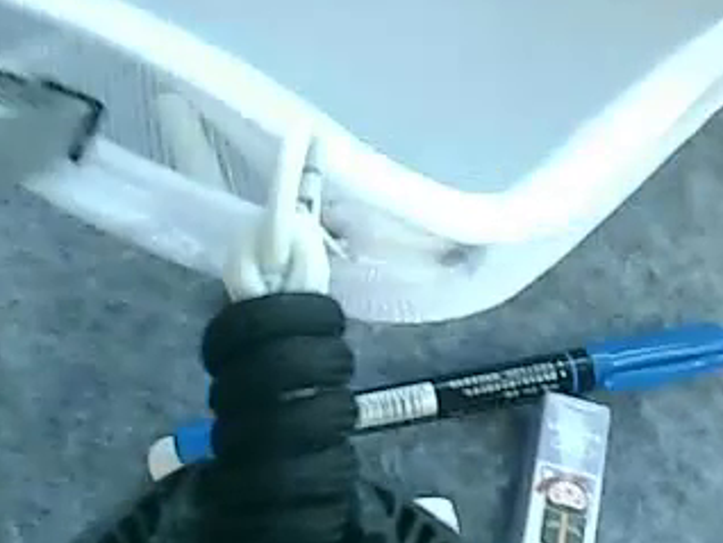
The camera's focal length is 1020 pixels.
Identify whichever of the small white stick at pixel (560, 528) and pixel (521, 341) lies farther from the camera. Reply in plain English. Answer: When the small white stick at pixel (560, 528) and pixel (521, 341) are compared by camera distance, the farther is pixel (521, 341).
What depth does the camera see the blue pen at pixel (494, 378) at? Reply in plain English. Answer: From the viewpoint of this photo, the blue pen at pixel (494, 378) is 0.246 m away.
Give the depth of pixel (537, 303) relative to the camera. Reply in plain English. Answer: In this image, the depth of pixel (537, 303) is roughly 0.274 m.
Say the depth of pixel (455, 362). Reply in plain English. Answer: From where the picture was taken, pixel (455, 362) is about 0.263 m away.
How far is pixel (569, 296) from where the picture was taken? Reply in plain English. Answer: Pixel (569, 296) lies at roughly 0.276 m from the camera.
